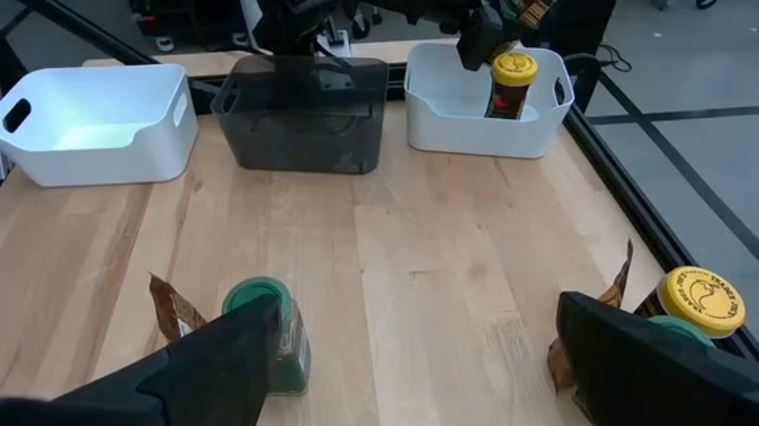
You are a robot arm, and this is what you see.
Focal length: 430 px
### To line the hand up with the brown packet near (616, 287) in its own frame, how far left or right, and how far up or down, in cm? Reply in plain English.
The alignment correction needed for the brown packet near (616, 287) in the gripper's frame is 16.2 cm to the right and 8.6 cm down.

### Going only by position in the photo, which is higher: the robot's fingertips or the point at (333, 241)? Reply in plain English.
In the photo, the point at (333, 241) appears higher than the robot's fingertips.

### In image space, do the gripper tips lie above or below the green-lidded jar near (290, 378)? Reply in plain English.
In the image, the gripper tips are above the green-lidded jar near (290, 378).

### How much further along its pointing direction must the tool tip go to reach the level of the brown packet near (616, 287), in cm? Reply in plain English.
Approx. 18.0 cm.

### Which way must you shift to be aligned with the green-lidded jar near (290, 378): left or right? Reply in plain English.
Left for the green-lidded jar near (290, 378).

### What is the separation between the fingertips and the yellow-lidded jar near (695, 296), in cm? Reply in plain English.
About 26.1 cm straight-line.

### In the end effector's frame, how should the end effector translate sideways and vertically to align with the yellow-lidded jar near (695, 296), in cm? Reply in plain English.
Shift 19.7 cm to the right and 7.9 cm down.

